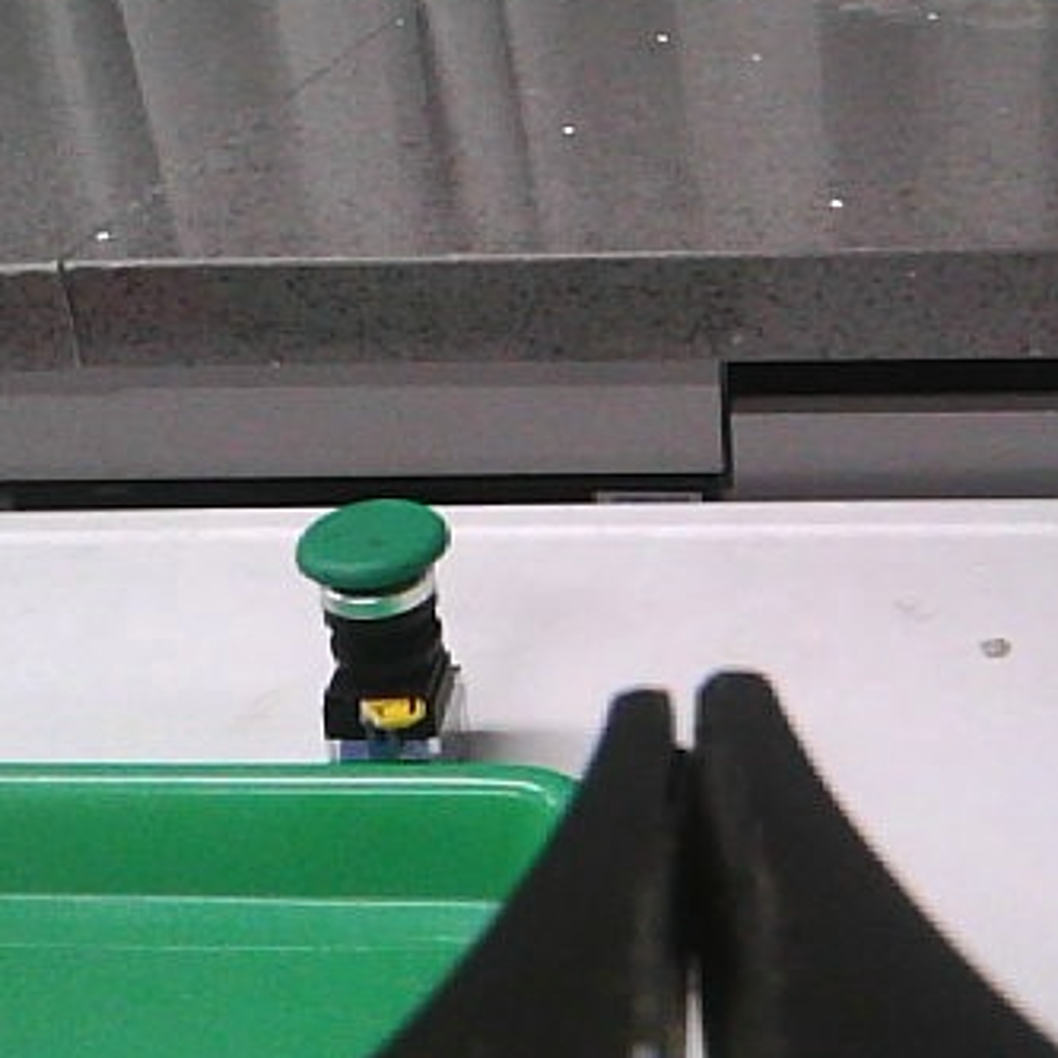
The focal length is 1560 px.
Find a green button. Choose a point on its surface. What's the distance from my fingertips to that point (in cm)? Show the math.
Where the fingertips would meet: at (716, 802), depth ≈ 11.7 cm
Green button: at (379, 544), depth ≈ 39.5 cm
Ahead = object depth - fingertip depth = 39.5 - 11.7 = 27.8 cm
Right of the fingertips ≈ -7.8 cm
Down from the fingertips ≈ 1.1 cm
Distance = √(ahead² + right² + down²) = √(27.8² + (-7.8)² + 1.1²) = 28.9 cm
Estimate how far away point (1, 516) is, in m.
0.58
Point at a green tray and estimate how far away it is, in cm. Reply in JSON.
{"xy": [20, 967], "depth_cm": 37.1}
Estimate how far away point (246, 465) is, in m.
0.58
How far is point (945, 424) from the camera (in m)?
0.55
